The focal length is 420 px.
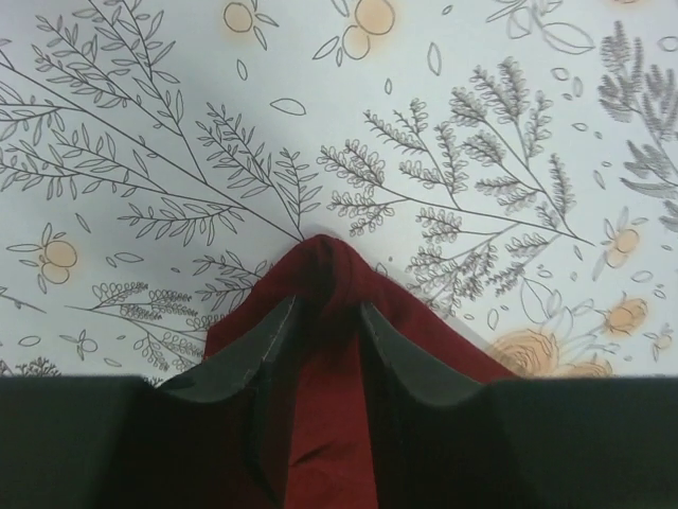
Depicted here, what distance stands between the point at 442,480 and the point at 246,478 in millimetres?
33

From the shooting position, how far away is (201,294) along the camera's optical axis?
0.503 feet

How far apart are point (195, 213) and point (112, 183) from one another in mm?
28

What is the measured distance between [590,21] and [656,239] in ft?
0.31

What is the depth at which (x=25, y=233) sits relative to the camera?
0.14 metres

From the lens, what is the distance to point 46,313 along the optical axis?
14.7 cm

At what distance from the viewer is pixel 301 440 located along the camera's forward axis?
169 millimetres

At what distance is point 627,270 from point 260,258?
0.518 feet

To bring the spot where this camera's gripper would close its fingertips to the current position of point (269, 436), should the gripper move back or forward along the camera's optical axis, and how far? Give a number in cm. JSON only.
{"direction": "back", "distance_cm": 6.6}

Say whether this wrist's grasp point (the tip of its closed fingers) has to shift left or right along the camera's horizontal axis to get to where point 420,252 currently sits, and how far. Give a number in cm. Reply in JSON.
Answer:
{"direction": "right", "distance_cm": 3.6}

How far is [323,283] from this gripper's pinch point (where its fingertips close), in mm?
9

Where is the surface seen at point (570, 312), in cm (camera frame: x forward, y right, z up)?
(18.2, 10.6, -2.4)

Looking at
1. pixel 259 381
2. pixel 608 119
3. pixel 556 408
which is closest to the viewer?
pixel 556 408

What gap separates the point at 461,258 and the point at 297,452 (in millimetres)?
104

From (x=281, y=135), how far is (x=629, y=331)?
0.18 meters

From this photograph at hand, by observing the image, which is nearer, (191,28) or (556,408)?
(556,408)

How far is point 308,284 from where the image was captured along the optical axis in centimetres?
15.0

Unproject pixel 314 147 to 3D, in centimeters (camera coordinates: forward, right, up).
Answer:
(14.1, -0.6, 3.7)

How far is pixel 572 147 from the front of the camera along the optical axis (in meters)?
0.15

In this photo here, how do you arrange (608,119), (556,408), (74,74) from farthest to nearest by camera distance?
(608,119), (74,74), (556,408)

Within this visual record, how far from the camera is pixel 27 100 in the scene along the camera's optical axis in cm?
12.3

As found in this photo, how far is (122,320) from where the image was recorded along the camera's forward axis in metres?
0.15

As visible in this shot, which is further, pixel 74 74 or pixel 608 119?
pixel 608 119

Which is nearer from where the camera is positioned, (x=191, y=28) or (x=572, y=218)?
(x=191, y=28)

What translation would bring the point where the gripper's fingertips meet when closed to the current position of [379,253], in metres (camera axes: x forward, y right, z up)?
(0.009, 0.020, 0.020)

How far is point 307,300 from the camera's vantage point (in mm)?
150

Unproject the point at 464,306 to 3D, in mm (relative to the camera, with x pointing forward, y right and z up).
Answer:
(173, 56, -20)
